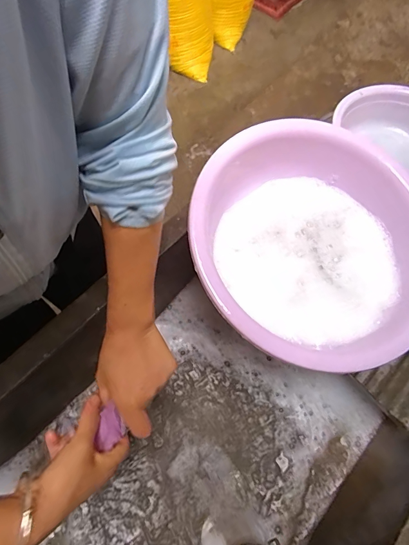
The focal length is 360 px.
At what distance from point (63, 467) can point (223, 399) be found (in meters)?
0.339

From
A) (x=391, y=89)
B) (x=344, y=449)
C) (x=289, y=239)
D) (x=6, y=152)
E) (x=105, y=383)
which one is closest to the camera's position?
(x=6, y=152)

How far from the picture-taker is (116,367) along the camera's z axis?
39.0cm

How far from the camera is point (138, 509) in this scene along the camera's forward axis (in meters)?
0.588

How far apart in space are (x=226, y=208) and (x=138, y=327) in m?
0.265

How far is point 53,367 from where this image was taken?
2.150 ft

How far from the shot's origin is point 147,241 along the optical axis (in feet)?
1.158

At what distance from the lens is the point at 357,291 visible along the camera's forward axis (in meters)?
0.531

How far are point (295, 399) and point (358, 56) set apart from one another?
2.248 metres

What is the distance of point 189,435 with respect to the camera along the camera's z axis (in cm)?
63.2

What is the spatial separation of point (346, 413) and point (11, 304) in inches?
21.90

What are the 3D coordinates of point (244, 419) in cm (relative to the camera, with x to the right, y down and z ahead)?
(6.7, 24.6, 64.6)

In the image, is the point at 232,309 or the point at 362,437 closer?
the point at 232,309

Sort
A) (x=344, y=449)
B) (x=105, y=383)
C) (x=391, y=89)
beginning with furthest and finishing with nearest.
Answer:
(x=391, y=89), (x=344, y=449), (x=105, y=383)

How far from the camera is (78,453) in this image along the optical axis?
377 mm

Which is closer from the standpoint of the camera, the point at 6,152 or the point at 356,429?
the point at 6,152

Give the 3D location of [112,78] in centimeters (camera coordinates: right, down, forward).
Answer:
(-6.5, -13.7, 24.1)

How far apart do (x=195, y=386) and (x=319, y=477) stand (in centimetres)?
23.7

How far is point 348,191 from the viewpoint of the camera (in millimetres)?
593

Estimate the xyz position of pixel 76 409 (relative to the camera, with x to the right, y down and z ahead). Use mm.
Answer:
(-217, 229, 629)

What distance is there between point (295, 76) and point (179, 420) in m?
1.970

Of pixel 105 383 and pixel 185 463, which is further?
pixel 185 463

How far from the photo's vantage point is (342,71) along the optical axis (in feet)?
6.683
